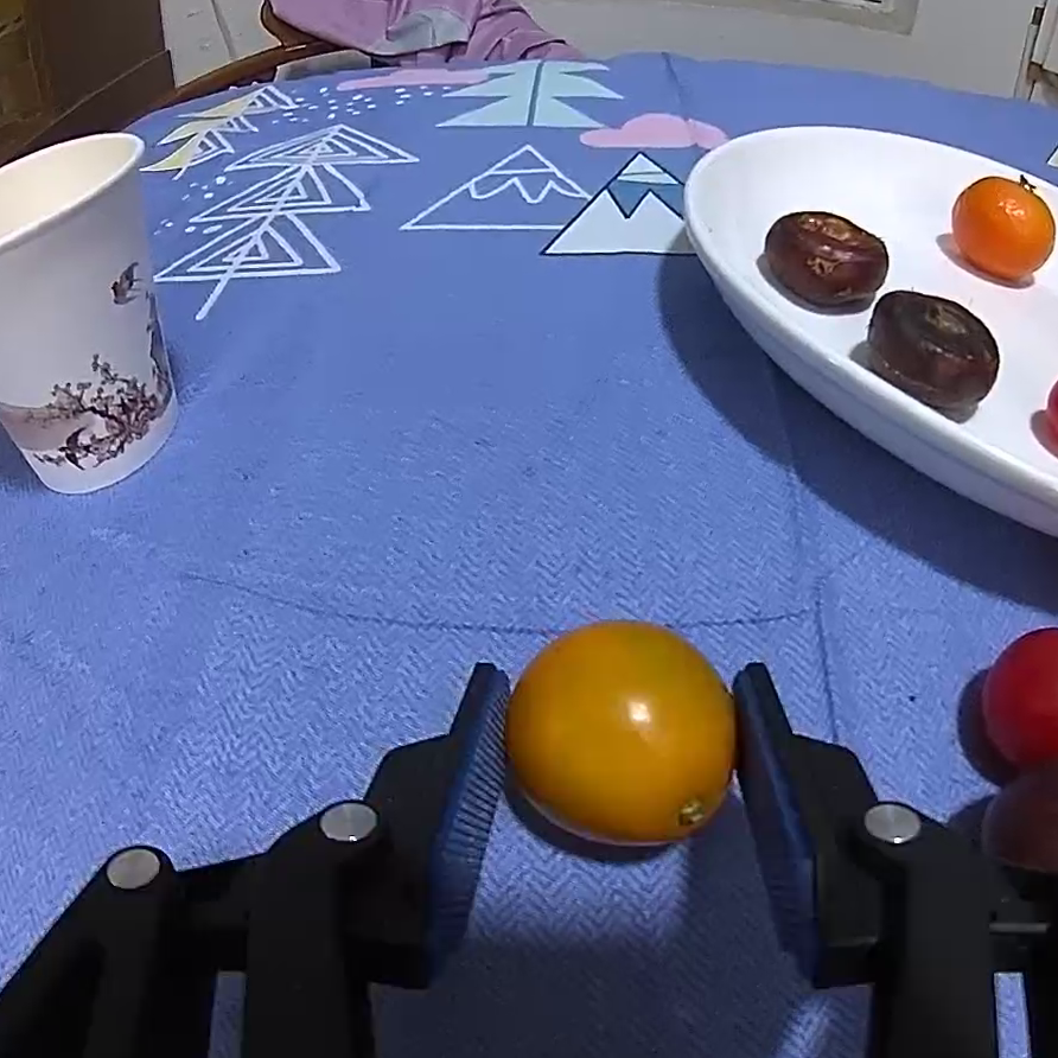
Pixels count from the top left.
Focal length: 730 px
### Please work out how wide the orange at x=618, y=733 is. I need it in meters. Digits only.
0.035

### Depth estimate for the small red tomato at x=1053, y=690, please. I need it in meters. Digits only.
0.118

